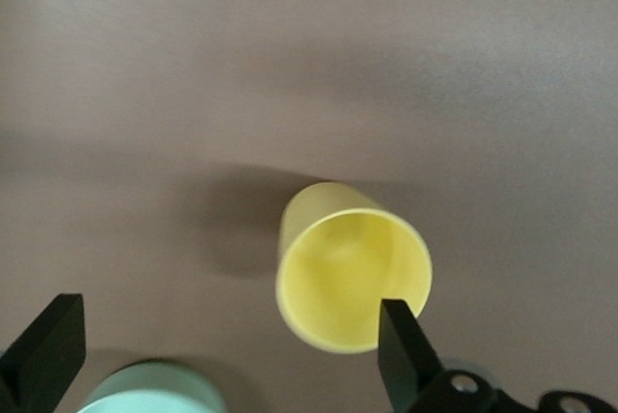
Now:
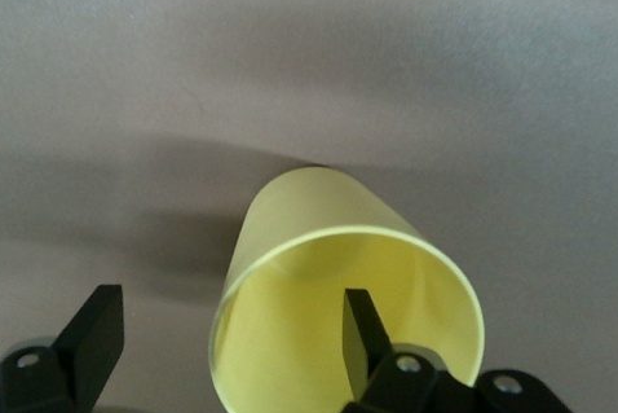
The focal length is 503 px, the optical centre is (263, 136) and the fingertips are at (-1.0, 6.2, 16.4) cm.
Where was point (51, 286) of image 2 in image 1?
[138, 260]
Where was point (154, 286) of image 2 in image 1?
[210, 260]
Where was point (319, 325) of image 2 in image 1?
[331, 279]
